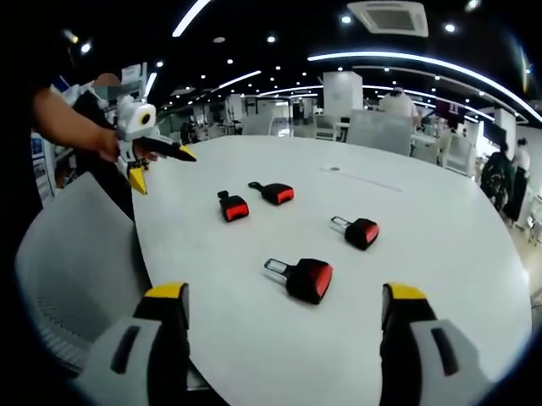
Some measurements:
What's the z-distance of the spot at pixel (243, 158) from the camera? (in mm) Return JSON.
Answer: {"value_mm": 792}
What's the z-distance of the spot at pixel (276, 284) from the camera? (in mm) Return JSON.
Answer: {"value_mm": 211}
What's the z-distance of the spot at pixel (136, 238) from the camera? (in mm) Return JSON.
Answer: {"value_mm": 323}
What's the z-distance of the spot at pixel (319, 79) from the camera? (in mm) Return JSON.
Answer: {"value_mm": 4698}
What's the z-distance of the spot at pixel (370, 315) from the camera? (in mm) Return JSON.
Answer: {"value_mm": 155}
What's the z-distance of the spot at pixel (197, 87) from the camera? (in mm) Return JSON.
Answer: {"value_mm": 4814}
